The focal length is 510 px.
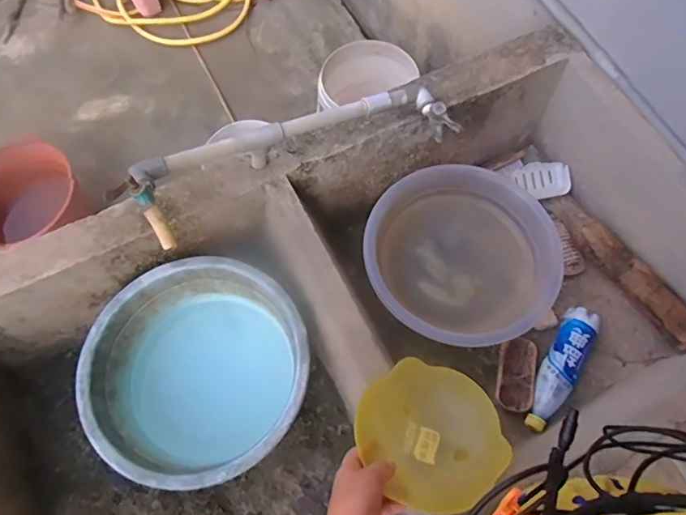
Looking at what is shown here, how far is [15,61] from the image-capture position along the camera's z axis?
1916 mm

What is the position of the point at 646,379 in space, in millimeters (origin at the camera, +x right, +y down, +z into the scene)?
(483, 194, 806)

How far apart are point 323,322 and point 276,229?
17.5cm

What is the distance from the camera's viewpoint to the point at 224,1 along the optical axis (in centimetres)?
207.5

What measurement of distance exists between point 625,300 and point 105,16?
2.114 m

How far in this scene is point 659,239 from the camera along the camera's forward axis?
0.931m

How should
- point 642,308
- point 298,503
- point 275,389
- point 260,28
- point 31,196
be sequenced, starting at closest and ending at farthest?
1. point 298,503
2. point 642,308
3. point 275,389
4. point 31,196
5. point 260,28

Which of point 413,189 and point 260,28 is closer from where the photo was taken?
point 413,189

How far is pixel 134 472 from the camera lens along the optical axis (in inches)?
28.66

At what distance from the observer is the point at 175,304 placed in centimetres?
91.9

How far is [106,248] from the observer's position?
2.713 ft

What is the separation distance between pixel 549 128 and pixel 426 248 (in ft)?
1.255

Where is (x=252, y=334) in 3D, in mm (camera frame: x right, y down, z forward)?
(-212, 180, 1195)

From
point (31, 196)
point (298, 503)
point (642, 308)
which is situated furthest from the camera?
point (31, 196)

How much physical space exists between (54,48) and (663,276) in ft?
7.014

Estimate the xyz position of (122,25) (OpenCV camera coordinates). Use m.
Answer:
(-0.869, -0.914, 2.016)

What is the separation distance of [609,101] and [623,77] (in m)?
0.064

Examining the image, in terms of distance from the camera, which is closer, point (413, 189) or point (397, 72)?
point (413, 189)

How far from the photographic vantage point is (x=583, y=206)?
3.474 feet

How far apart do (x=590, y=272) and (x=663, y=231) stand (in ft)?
0.470

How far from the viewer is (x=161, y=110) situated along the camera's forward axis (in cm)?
185.1

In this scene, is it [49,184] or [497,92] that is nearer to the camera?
[497,92]

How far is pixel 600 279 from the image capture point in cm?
98.1
